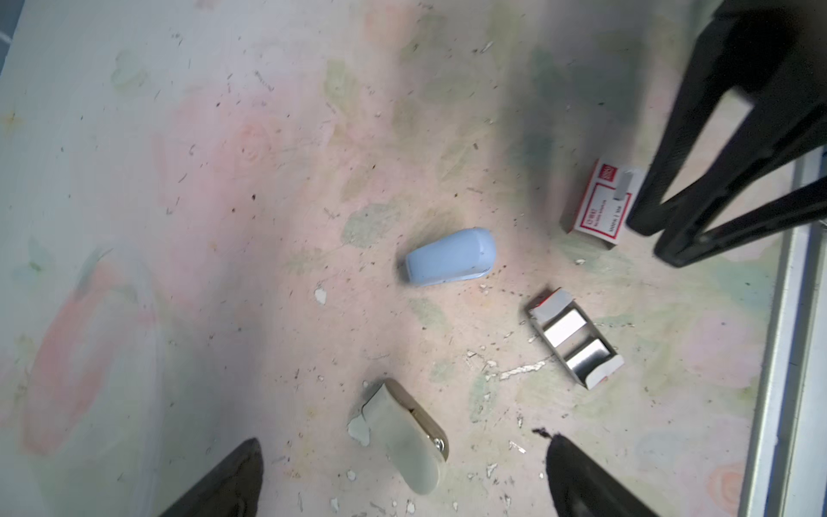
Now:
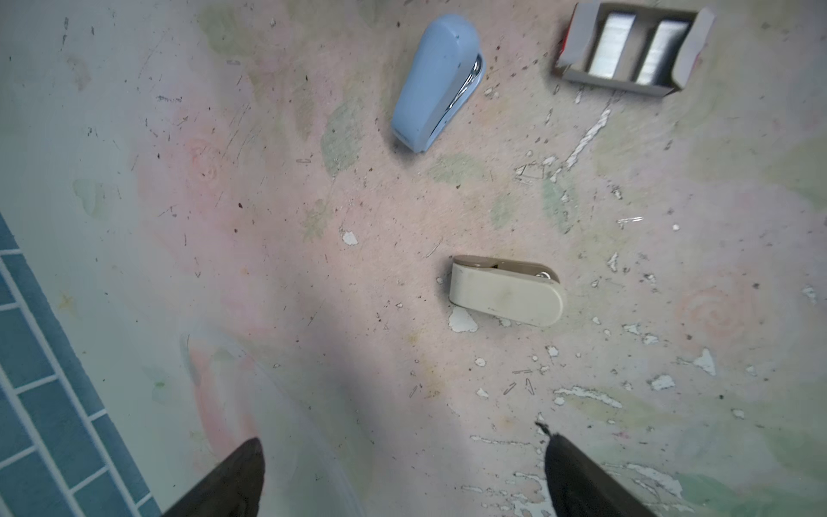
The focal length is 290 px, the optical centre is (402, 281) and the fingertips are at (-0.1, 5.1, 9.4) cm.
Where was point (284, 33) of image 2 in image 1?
[381, 128]
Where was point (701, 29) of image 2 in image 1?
[614, 364]
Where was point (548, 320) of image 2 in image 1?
[422, 490]
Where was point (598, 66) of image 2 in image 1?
[552, 333]
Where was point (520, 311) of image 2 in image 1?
[407, 466]
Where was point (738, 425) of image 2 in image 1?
out of view
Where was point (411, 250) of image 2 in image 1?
[360, 344]
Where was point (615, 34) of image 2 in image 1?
[571, 322]
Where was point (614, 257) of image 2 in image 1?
[493, 466]
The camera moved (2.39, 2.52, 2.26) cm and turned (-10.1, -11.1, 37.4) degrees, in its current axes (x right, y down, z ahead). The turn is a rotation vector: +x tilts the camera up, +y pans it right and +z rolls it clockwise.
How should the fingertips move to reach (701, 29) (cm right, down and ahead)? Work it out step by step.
Same point in image 1: (614, 364)
Lens distortion: small, but non-square pixels can throw off triangulation
Estimated depth ≈ 13.5 cm
Right of the camera ≈ 13.8 cm
Down from the camera ≈ -10.9 cm
Offset = (right, down, depth) − fingertips = (13.8, -10.9, 13.5) − (-0.1, 5.1, 9.4) = (13.9, -16.0, 4.1) cm
Would the fingertips close on that exact spot? no
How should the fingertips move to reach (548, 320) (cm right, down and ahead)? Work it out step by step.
Same point in image 1: (422, 490)
Lens distortion: small, but non-square pixels can throw off triangulation
Estimated depth ≈ 15.3 cm
Right of the camera ≈ 7.7 cm
Down from the camera ≈ 1.9 cm
Offset = (right, down, depth) − fingertips = (7.7, 1.9, 15.3) − (-0.1, 5.1, 9.4) = (7.8, -3.2, 5.9) cm
Would the fingertips close on that exact spot? no
